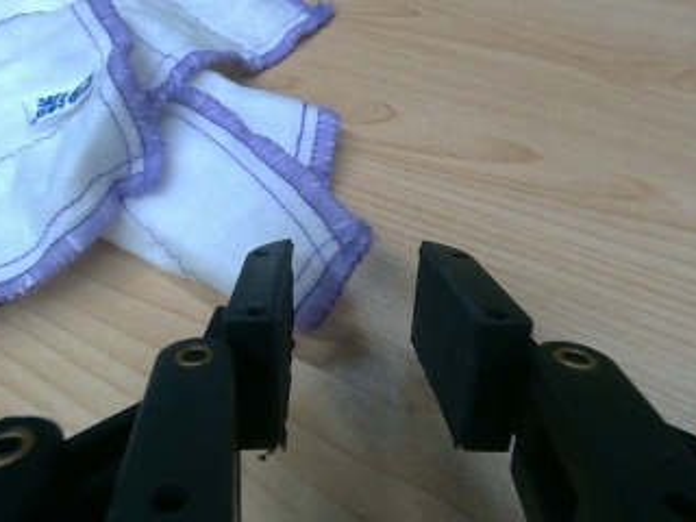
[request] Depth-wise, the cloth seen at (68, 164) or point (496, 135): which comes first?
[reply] cloth seen at (68, 164)
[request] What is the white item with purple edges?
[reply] It is a folded cloth.
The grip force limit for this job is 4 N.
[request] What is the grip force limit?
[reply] 4 N
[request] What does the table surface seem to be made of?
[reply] It looks like light wood or a wood-grain laminate.
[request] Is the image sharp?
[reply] No, slightly soft and grainy
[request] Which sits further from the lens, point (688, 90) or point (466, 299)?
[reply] point (688, 90)
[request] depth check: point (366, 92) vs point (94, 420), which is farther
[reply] point (366, 92)
